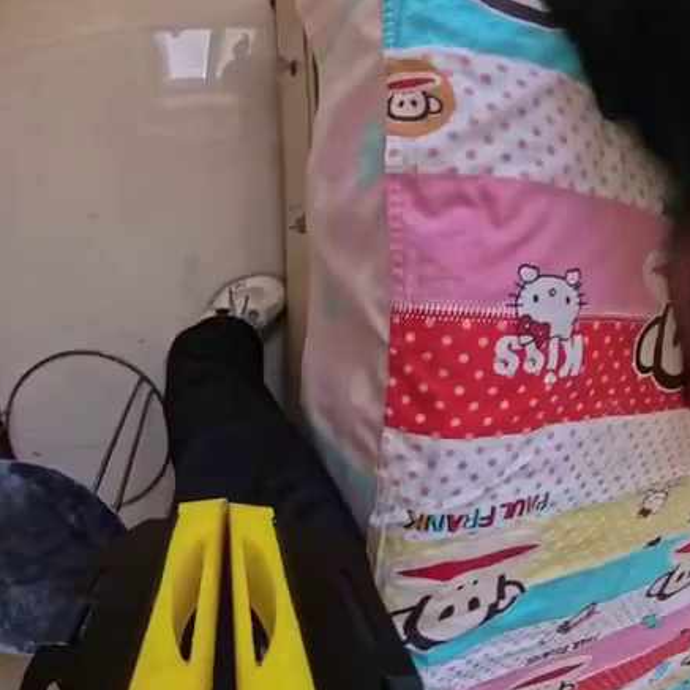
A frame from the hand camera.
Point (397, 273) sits 0.381 m from the camera.
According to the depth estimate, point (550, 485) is 0.476 m from the camera.
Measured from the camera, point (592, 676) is 0.695 m away.
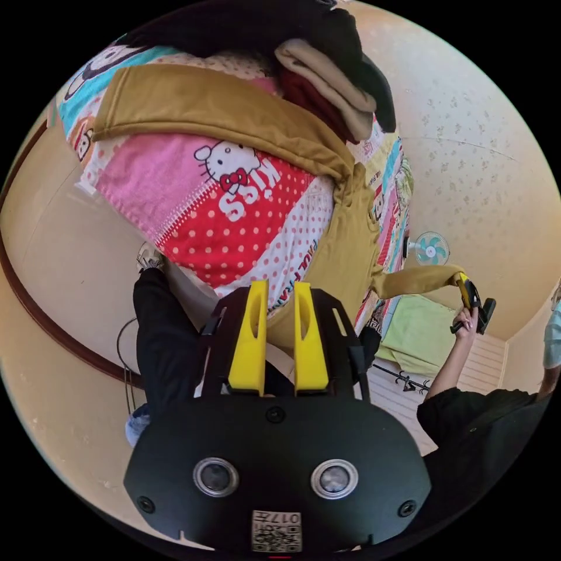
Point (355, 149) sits 0.382 m from the camera.
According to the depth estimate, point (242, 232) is 0.234 m from the camera.
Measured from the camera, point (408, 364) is 1.825 m away.
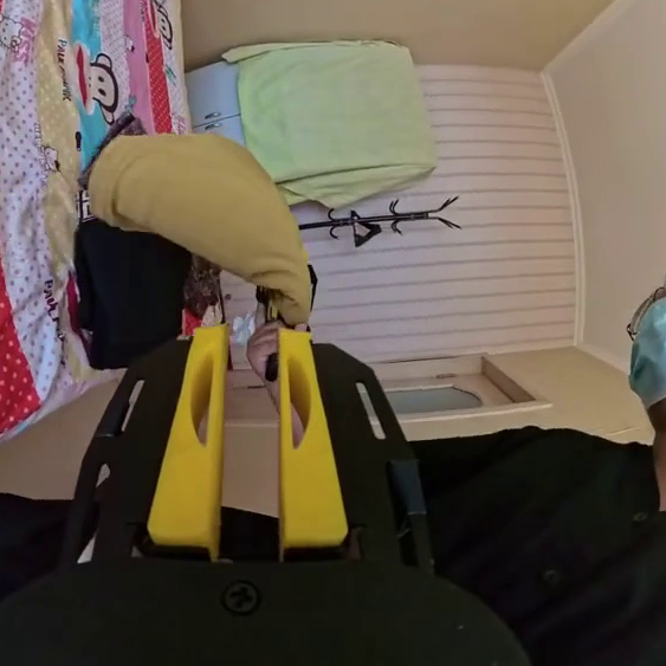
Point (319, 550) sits 0.061 m from the camera.
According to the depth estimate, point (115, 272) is 0.540 m from the camera.
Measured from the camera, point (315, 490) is 0.071 m away.
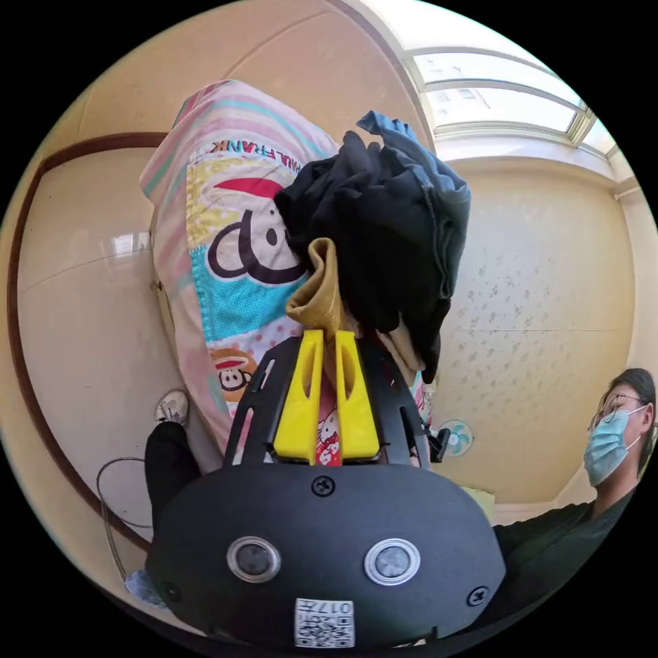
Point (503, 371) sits 1.405 m from the camera.
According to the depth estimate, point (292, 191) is 0.250 m from the camera.
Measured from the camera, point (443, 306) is 0.352 m away.
